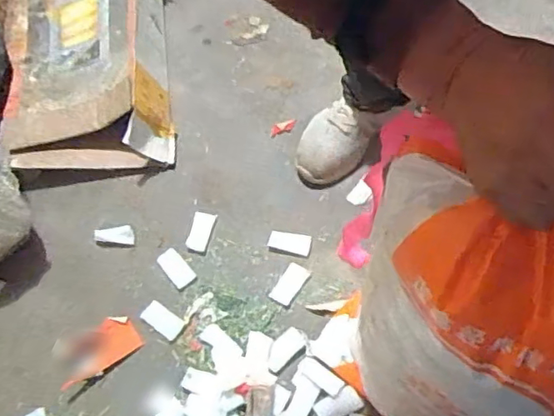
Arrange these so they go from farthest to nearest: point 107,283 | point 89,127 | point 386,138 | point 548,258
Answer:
point 89,127, point 107,283, point 386,138, point 548,258

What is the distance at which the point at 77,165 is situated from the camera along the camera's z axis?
1.043 meters

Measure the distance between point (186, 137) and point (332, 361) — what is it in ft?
1.636

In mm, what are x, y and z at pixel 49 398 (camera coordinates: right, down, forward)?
(-341, 286, 865)

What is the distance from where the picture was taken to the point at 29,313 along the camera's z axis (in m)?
0.936

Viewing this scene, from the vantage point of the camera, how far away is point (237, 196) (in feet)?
3.393

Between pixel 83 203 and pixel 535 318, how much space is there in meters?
0.822

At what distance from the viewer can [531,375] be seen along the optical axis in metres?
0.384

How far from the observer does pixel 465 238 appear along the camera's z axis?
1.222 feet

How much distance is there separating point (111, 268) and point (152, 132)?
26.1 centimetres

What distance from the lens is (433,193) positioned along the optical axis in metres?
0.384

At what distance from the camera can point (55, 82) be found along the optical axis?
3.713ft

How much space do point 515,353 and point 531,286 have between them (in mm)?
49

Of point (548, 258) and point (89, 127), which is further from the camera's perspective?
point (89, 127)

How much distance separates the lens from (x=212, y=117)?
1.116 m

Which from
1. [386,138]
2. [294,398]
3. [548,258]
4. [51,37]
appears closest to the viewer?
[548,258]

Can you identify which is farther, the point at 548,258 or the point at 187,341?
the point at 187,341

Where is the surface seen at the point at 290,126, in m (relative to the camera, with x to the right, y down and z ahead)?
(0.026, -0.158, 1.095)

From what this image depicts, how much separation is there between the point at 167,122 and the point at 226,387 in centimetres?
50.3

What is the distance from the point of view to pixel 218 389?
33.19 inches

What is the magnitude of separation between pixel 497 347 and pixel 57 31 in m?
1.092

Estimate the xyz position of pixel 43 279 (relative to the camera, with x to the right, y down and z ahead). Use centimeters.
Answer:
(-39.0, 11.9, 95.7)
